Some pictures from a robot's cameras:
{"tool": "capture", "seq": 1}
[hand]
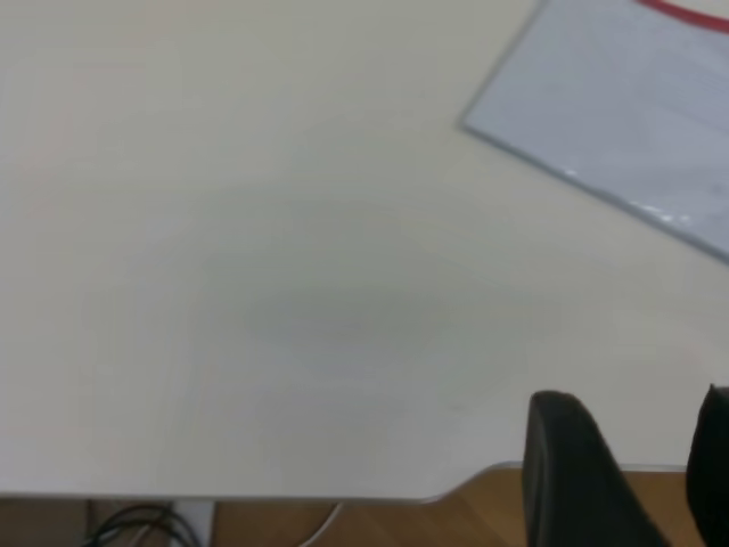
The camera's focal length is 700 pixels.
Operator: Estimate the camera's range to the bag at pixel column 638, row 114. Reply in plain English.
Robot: Along the camera's viewing axis, the bag at pixel column 638, row 114 is 59 centimeters out.
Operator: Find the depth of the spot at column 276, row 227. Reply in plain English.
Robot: The distance from the camera to the spot at column 276, row 227 is 52 centimeters.
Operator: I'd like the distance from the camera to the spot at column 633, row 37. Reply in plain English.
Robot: The range from the camera to the spot at column 633, row 37 is 63 centimeters.
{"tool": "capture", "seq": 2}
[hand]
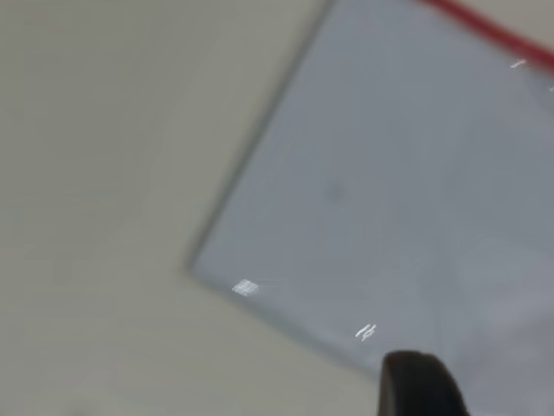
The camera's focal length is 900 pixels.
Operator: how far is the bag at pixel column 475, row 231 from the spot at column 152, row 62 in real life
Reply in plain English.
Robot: The Euclidean distance from the spot at column 152, row 62 to the bag at pixel column 475, row 231 measures 21 centimeters.
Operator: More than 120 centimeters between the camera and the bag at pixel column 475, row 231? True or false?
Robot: False
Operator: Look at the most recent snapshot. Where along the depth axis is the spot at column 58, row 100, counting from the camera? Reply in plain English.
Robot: From the lens, the spot at column 58, row 100 is about 48 centimeters away.
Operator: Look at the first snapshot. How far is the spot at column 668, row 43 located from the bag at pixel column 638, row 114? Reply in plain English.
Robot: In the real scene, the spot at column 668, row 43 and the bag at pixel column 638, row 114 are separated by 9 centimeters, point to point.
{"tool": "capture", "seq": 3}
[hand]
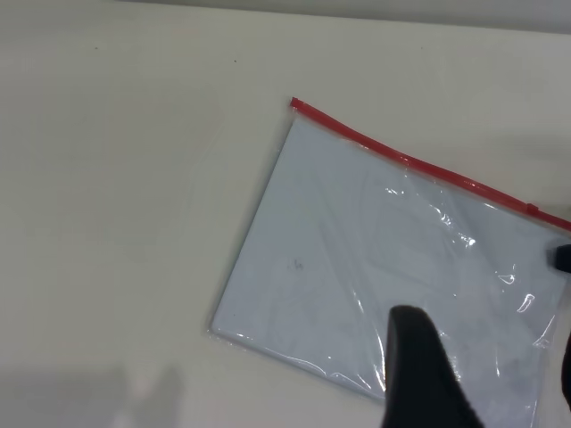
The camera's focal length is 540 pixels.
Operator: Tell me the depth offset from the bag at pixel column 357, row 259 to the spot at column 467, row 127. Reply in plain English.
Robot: The depth offset of the spot at column 467, row 127 relative to the bag at pixel column 357, row 259 is 8 centimeters.
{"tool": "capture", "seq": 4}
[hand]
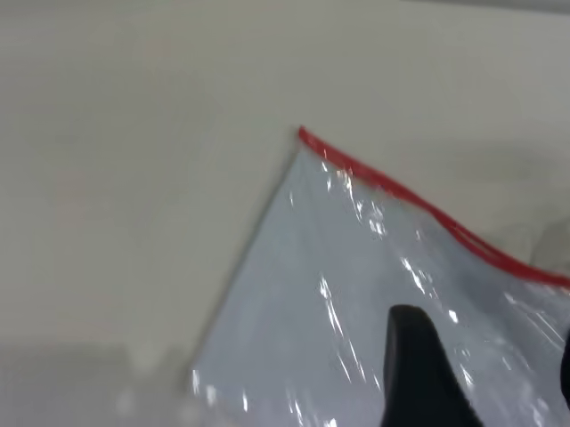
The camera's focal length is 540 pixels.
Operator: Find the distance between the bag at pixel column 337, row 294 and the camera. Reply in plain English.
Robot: From the lens, the bag at pixel column 337, row 294 is about 46 centimeters away.
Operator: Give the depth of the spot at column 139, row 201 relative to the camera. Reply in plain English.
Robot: The spot at column 139, row 201 has a depth from the camera of 43 centimeters.
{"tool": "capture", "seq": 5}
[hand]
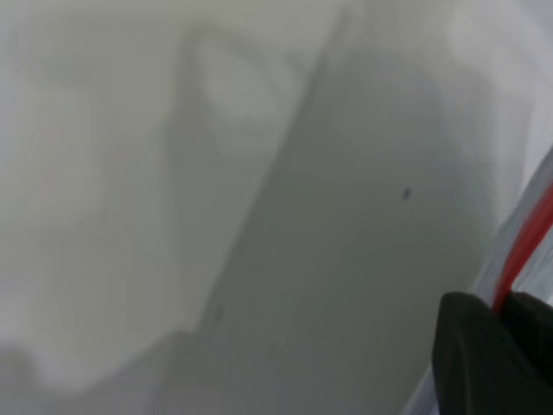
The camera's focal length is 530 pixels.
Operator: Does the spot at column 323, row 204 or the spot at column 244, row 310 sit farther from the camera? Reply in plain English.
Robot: In this photo, of the spot at column 323, row 204 and the spot at column 244, row 310, the more distant one is the spot at column 323, row 204.
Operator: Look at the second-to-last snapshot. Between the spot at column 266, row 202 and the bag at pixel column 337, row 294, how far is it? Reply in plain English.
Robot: The vector from the bag at pixel column 337, row 294 to the spot at column 266, row 202 has a length of 10 centimeters.
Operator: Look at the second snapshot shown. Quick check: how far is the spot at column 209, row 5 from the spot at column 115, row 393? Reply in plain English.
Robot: The Euclidean distance from the spot at column 209, row 5 to the spot at column 115, row 393 measures 22 centimeters.
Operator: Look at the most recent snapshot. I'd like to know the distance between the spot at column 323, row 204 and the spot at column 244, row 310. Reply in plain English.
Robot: Going straight from the spot at column 323, row 204 to the spot at column 244, row 310 covers 7 centimeters.
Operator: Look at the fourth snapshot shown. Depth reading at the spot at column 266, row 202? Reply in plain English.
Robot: From the lens, the spot at column 266, row 202 is about 46 centimeters away.
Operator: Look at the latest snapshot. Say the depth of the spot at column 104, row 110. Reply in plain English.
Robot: The estimated depth of the spot at column 104, row 110 from the camera is 20 centimeters.
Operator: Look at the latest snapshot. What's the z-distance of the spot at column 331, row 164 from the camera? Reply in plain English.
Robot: The scene depth at the spot at column 331, row 164 is 26 centimeters.
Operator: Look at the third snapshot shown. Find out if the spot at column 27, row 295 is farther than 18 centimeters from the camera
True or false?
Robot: True
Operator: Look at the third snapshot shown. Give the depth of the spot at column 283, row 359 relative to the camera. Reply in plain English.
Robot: Looking through the camera, the spot at column 283, row 359 is about 44 centimeters away.
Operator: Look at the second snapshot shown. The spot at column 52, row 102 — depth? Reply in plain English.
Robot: The spot at column 52, row 102 is at a depth of 48 centimeters.
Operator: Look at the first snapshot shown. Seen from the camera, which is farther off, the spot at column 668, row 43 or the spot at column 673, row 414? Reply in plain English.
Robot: Between the spot at column 668, row 43 and the spot at column 673, row 414, the one lying at greater depth is the spot at column 668, row 43.
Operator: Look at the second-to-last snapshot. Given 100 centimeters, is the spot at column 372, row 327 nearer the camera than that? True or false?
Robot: True
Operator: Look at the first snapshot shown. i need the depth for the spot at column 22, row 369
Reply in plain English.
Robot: The spot at column 22, row 369 sits 46 centimeters from the camera.
